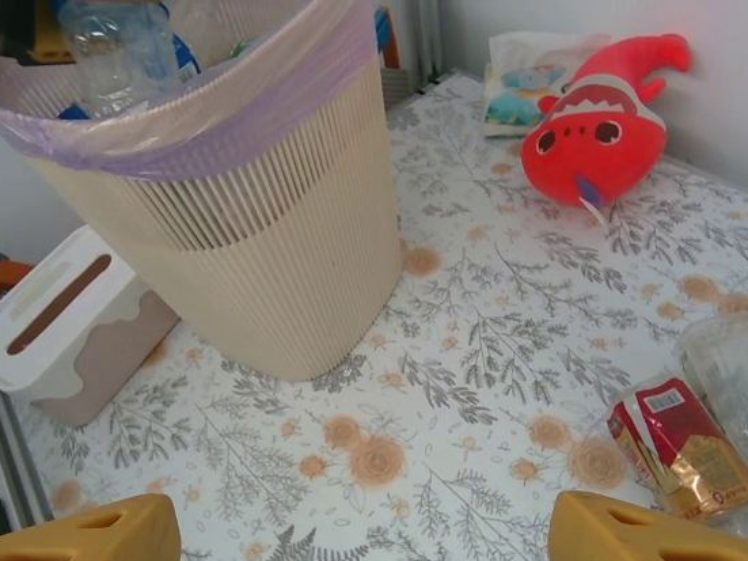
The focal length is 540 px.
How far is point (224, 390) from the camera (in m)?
0.524
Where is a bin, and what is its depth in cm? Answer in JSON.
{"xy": [239, 205], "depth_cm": 32.3}
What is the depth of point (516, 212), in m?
0.579
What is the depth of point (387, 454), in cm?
45.1
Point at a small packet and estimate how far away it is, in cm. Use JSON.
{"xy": [530, 82], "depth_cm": 62.0}
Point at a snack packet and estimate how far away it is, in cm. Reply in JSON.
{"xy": [675, 448], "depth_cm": 35.0}
